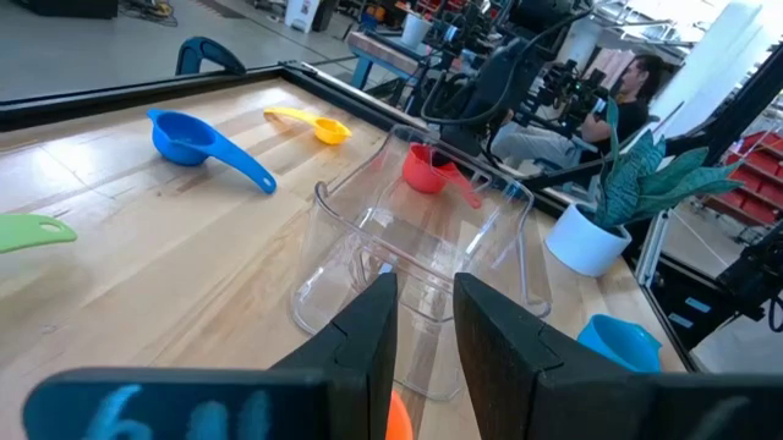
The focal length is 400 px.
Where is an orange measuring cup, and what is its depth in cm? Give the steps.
Location: (333, 132)
Edge pixels: (280, 107), (346, 139)
Apparent size = √((346 - 280)² + (139 - 107)²) = 73 px
True size ≈ 11.0 cm
Distance from the camera = focal length · true size / apparent size = 400 · 11.0 / 73 = 60.3 cm
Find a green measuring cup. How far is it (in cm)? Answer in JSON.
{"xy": [28, 230], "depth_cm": 23.7}
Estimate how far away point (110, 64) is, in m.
2.473
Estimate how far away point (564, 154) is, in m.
1.918
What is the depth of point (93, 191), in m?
0.321
